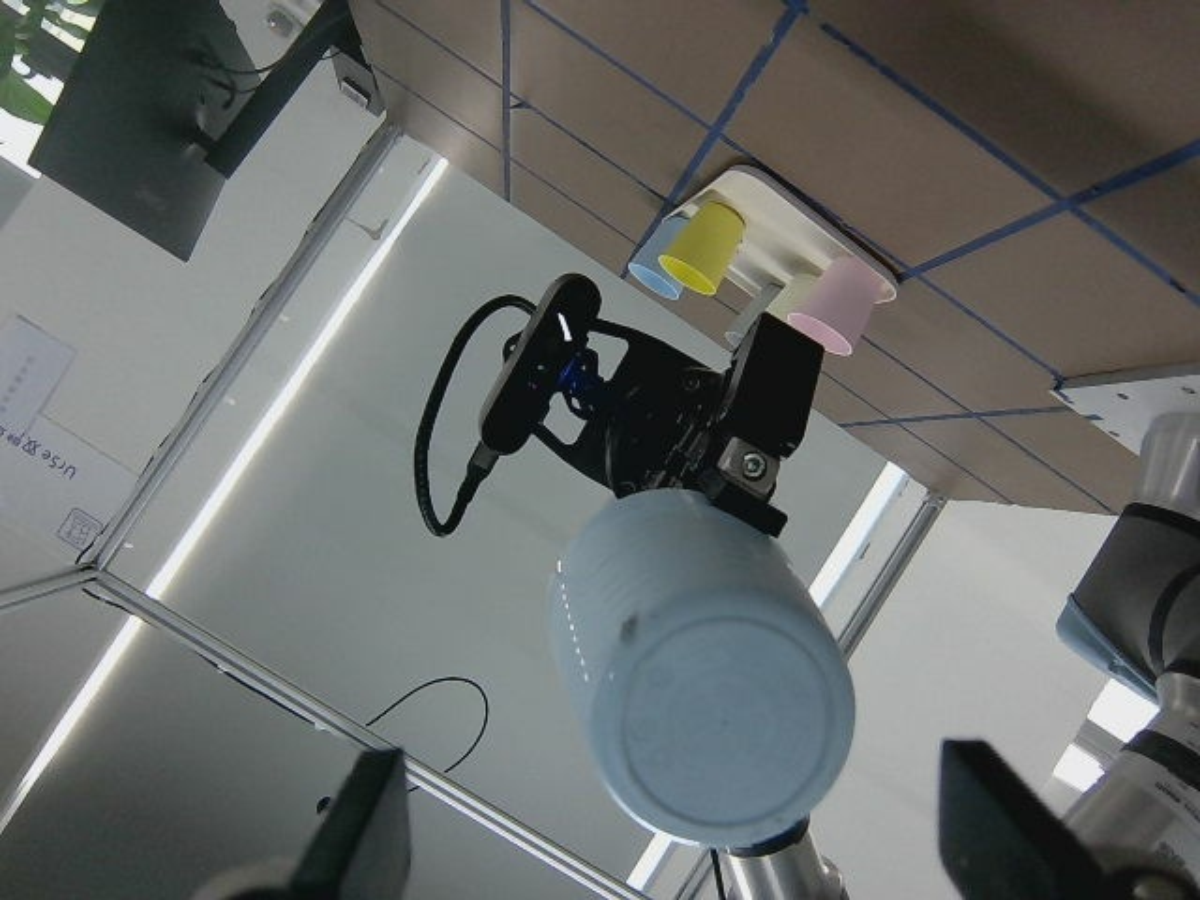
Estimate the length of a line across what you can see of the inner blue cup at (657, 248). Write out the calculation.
Real span ≈ 8.5 cm
Opposite edges: (654, 292), (659, 225)
Span in the image = √((659 − 654)² + (292 − 225)²) = 67 px
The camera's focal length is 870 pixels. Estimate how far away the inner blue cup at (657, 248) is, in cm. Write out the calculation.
Depth = focal length × real span ÷ span in the image = 870 × 8.5 ÷ 67 = 110.4 cm
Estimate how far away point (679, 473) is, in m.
0.313
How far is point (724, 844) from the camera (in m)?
0.189
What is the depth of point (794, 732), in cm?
18.8
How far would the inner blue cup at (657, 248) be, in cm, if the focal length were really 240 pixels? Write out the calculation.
Depth = focal length × real span ÷ span in the image = 240 × 8.5 ÷ 67 = 30.4 cm
